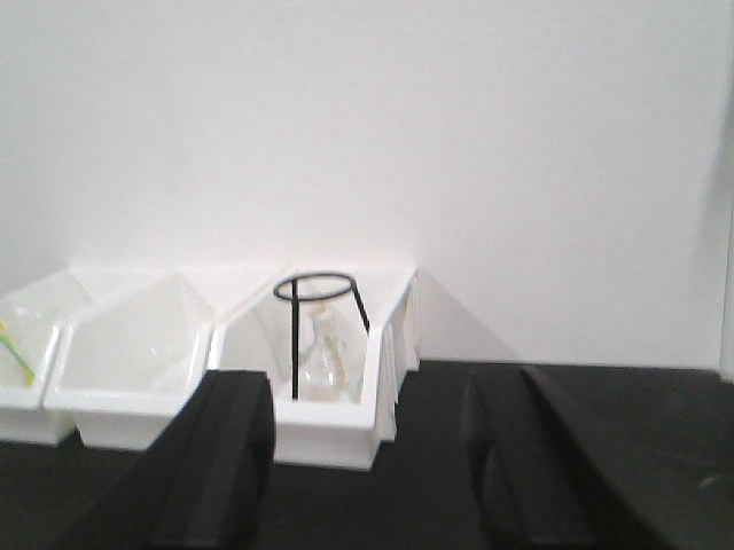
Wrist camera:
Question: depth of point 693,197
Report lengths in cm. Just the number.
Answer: 56.9

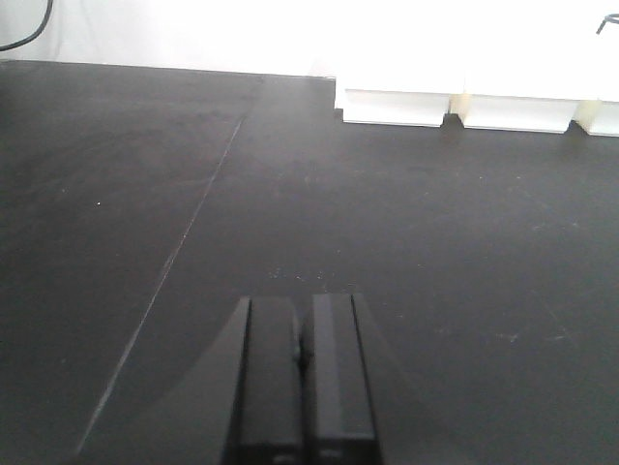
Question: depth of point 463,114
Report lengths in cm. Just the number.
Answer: 62.6

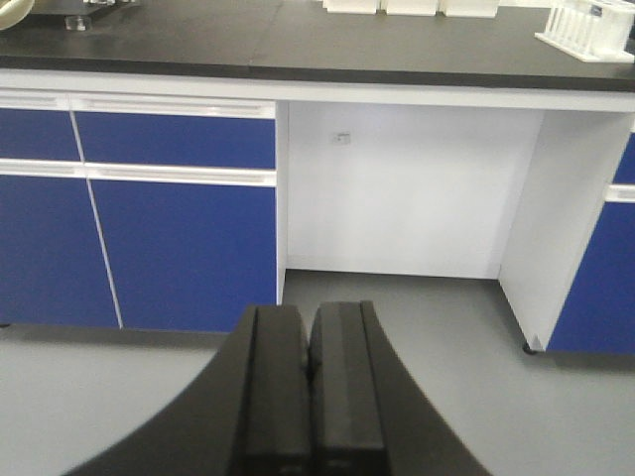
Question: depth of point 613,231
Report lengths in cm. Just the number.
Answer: 101.2

